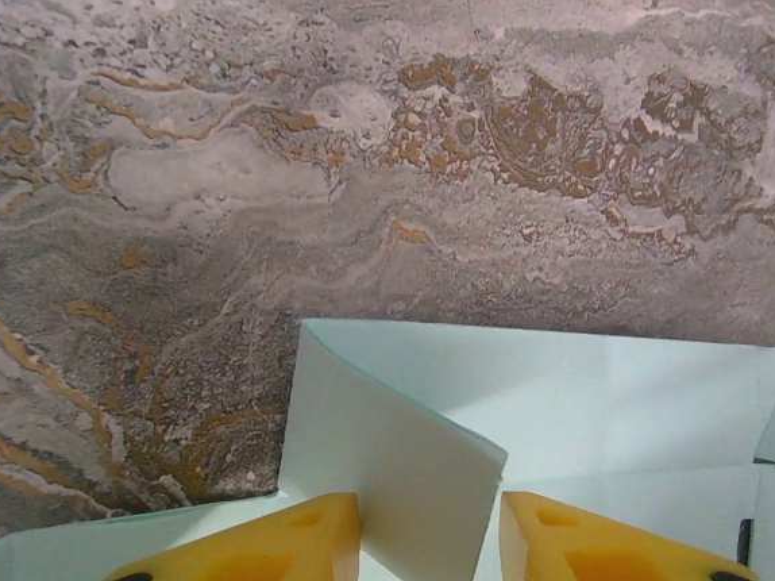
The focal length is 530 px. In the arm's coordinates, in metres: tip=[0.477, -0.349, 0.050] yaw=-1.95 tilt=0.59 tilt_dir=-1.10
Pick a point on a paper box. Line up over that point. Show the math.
Paper box: at (682, 441)
Where the gripper would land: (428, 523)
Error right in the image ≈ 0.090 m
Error up in the image ≈ 0.000 m
Image right, in the arm's axes = (cos(yaw), sin(yaw)) = (cos(-1.95), sin(-1.95)) = (-0.370, -0.929)
Image up, in the arm's axes = (-sin(yaw), cos(yaw)) = (0.929, -0.370)
Move = error right × image right + error up × image up = 0.090 × (-0.370, -0.929) + 0.000 × (0.929, -0.370) = (-0.033, -0.084) m
Target = tip + move = (0.477, -0.349) + (-0.033, -0.084) = (0.444, -0.433) m
Distance to move = √((-0.033)² + (-0.084)²) = 0.090 m
Lined up before the move (within 0.02 m)? 0.090 ≥ 0.02, so no
